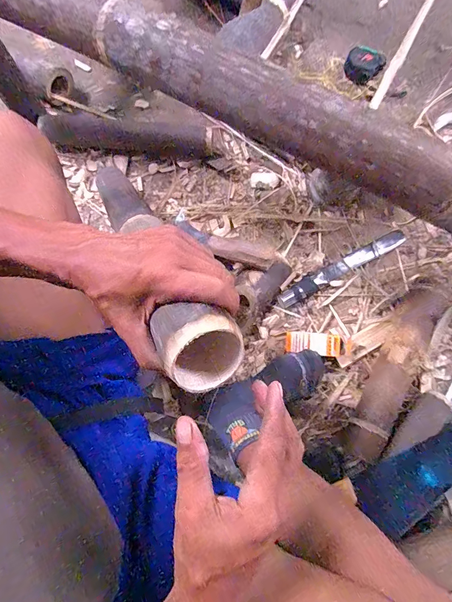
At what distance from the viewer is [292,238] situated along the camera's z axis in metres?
0.71

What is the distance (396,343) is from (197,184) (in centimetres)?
50.7

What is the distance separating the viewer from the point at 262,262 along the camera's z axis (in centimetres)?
62.4

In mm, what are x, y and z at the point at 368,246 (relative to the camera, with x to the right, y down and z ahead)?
(300, -114, 719)

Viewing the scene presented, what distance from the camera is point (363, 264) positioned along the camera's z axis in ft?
2.35

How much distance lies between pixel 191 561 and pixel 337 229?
640mm

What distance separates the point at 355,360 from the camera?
0.64m

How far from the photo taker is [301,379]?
595 mm

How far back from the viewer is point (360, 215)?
2.375 ft

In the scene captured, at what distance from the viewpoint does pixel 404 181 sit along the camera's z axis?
1.213 ft

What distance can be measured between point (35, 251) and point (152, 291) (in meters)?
0.11

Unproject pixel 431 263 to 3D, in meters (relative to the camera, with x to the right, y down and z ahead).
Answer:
(0.428, -0.078, 0.708)

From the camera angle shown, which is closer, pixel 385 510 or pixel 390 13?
pixel 385 510

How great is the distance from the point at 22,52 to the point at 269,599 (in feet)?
3.27

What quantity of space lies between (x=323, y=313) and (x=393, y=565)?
0.43 m

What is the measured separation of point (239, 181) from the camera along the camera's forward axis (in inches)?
29.07

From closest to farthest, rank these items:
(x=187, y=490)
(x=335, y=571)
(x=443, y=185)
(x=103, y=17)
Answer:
(x=187, y=490) → (x=335, y=571) → (x=443, y=185) → (x=103, y=17)

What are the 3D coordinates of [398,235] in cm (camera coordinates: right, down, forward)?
(36.7, -14.0, 72.7)

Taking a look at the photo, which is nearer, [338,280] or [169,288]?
[169,288]

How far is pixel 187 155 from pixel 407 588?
76.4 cm

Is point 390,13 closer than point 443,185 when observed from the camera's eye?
No

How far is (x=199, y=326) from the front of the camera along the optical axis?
23.6cm

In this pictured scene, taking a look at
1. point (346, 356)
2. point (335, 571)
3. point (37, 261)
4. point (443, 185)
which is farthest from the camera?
point (346, 356)
